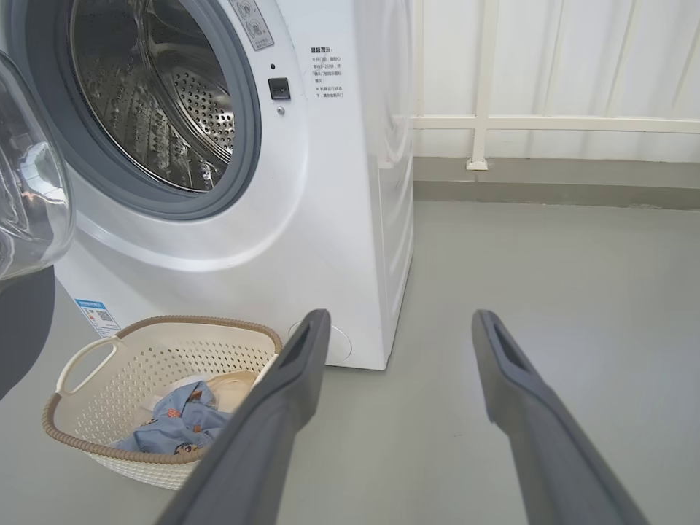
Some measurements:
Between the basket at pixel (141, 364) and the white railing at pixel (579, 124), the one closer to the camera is the basket.
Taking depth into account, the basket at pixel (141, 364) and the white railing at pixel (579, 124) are 1.251 metres apart.
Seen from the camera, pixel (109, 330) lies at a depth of 0.724 metres.
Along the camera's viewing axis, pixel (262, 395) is 0.075 metres out.
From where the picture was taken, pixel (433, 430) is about 0.523 metres away.
